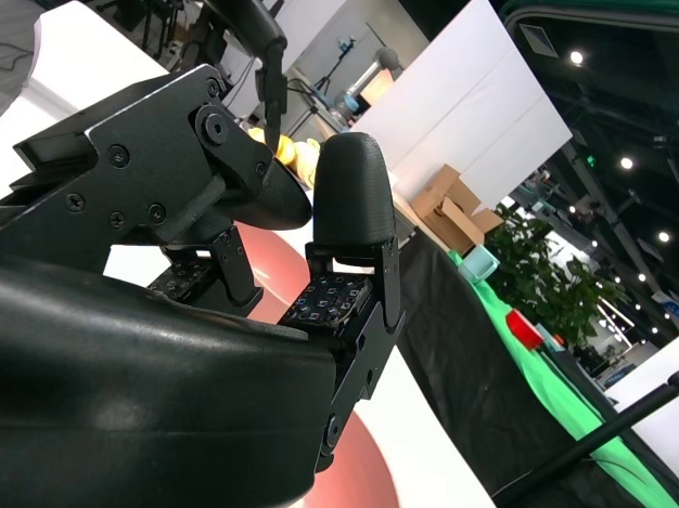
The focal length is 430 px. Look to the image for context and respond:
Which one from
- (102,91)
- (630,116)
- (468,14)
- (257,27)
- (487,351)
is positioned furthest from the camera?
(630,116)

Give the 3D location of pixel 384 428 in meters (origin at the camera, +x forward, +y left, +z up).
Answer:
(0.434, -0.046, -0.178)

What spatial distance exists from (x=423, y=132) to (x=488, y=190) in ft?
1.925

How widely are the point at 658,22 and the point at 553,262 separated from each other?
7.198 feet

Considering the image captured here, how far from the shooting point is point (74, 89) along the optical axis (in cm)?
46.3

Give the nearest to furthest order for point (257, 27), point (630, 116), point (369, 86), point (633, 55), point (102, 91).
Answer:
point (257, 27), point (102, 91), point (369, 86), point (633, 55), point (630, 116)

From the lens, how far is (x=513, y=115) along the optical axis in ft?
8.126

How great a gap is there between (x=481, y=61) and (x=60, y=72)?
7.536ft

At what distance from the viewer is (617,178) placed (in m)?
4.779

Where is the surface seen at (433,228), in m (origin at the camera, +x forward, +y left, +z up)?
(2.325, -0.510, 0.141)

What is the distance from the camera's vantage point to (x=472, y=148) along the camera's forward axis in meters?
2.524

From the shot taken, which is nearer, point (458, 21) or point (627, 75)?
point (458, 21)

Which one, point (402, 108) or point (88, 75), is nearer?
point (88, 75)

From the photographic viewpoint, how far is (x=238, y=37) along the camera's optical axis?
39.3 centimetres

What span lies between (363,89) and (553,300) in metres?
2.549

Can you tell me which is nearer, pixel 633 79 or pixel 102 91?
pixel 102 91

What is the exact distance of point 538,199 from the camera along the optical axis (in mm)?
4841

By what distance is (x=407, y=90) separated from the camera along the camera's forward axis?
7.622ft

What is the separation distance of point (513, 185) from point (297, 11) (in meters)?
2.089

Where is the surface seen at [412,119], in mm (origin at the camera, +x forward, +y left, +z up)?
(2393, -411, 754)

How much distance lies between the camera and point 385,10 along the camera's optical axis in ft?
14.451

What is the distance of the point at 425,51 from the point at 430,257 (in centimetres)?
152.4

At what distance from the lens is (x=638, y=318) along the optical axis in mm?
4933
